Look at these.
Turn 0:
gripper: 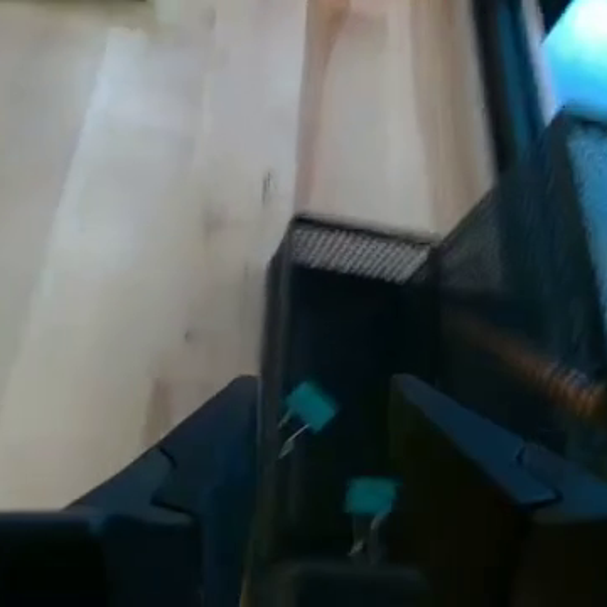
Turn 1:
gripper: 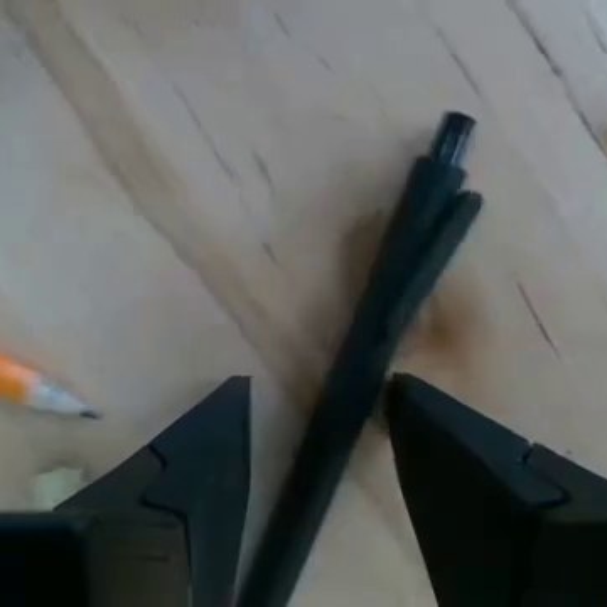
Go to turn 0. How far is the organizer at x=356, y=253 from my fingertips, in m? 0.111
